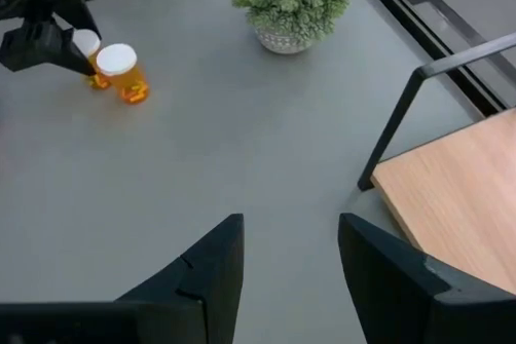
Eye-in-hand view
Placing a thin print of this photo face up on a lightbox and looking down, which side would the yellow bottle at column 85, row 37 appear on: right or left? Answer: Left
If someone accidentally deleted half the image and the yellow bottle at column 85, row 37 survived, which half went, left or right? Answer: Right
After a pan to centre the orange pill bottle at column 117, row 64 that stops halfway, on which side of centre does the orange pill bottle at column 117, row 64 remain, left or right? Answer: Left
